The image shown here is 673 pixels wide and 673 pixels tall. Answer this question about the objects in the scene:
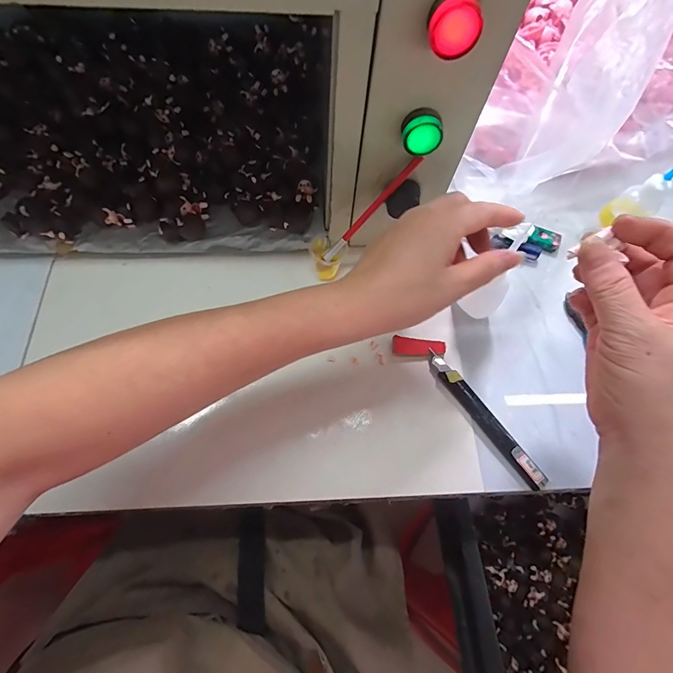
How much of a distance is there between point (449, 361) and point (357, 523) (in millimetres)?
237

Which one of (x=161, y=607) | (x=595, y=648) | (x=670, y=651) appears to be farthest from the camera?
(x=161, y=607)

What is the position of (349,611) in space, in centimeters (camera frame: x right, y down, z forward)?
(1.3, 28.0, 38.1)

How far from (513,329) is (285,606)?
34.9 cm

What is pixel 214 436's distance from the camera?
31.9cm

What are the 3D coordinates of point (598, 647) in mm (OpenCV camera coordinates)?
(153, 182, 219)

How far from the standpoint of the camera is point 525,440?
1.071 feet

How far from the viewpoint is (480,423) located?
325 millimetres

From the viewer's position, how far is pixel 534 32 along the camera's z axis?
0.480 meters

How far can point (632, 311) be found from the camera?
20.5cm

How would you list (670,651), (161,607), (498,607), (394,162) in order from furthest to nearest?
(498,607) → (161,607) → (394,162) → (670,651)

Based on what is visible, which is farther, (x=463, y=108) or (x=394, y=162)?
(x=394, y=162)

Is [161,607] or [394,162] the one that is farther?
[161,607]

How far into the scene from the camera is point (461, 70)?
233mm

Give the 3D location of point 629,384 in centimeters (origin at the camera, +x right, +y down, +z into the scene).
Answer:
(15.9, 2.6, 20.3)

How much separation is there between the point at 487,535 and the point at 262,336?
0.526 m

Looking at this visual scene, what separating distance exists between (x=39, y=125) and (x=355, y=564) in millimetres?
583

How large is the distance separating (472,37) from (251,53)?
33.2 cm

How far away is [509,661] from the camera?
1.552 ft

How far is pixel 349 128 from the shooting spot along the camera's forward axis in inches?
10.73

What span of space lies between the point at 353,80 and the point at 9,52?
0.408m

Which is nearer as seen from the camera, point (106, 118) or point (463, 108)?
point (463, 108)

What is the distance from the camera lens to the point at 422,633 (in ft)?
2.309
